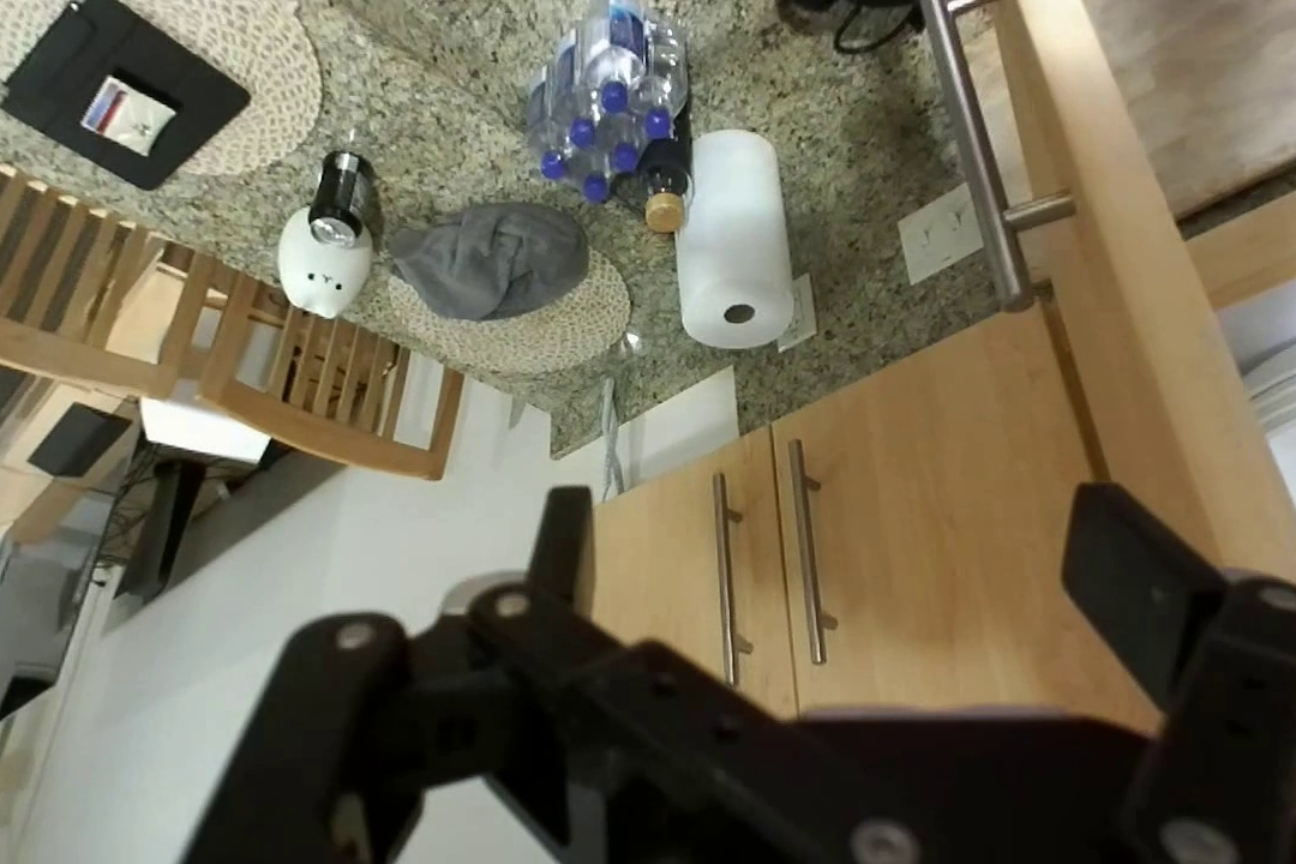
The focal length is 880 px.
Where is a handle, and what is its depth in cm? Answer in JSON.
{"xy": [819, 622], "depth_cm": 71.7}
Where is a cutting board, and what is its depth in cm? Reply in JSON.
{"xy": [1251, 76], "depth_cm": 90.5}
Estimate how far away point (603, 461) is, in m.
1.55
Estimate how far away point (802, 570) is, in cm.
75.6
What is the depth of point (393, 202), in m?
1.20
